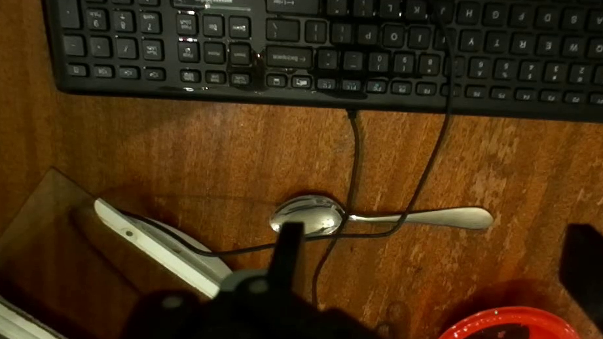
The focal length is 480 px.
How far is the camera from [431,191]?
41.5 centimetres

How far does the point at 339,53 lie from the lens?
0.348 meters

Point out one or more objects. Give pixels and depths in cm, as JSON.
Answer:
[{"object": "bowl", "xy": [501, 313], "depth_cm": 41.8}]

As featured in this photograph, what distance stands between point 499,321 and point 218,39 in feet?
1.116

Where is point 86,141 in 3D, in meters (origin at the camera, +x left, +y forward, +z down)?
(0.181, 0.425, -0.023)

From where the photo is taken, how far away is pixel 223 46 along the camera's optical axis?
0.353 meters

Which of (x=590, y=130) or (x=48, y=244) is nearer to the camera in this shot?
(x=590, y=130)

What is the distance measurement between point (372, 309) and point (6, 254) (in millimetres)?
353

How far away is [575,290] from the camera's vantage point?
0.143 meters

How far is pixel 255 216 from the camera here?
440 millimetres

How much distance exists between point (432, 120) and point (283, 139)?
4.93 inches

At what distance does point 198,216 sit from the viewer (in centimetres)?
44.5

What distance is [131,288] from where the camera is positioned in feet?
1.579

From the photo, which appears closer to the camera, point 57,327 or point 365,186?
point 365,186

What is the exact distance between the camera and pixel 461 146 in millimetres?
396

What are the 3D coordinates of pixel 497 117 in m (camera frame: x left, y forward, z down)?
(-0.160, 0.384, -0.043)

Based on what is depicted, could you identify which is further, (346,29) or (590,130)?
(590,130)

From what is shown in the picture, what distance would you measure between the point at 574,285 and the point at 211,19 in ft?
0.947
